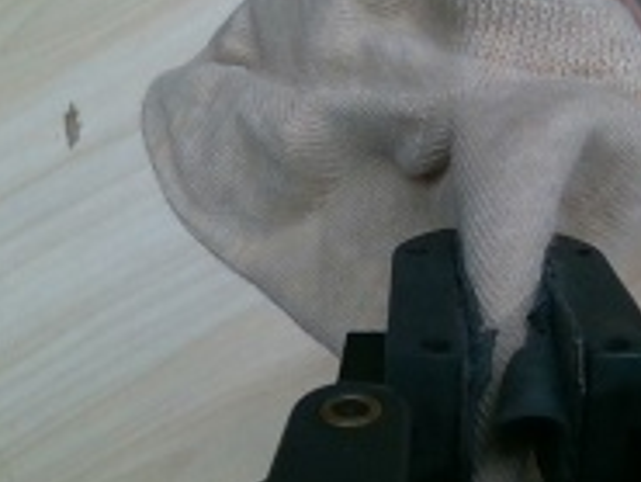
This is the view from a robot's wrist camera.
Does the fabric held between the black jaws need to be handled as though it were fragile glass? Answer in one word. No
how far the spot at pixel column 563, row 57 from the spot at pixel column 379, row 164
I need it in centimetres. 3.4cm
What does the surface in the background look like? It is a pale surface with a light wood-grain pattern and a small dark mark on it.
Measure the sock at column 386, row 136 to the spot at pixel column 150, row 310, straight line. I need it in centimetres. 17.3cm
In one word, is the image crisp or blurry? Blurry
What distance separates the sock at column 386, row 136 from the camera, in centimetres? 12.0cm
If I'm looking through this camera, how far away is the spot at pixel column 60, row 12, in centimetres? 29.7cm
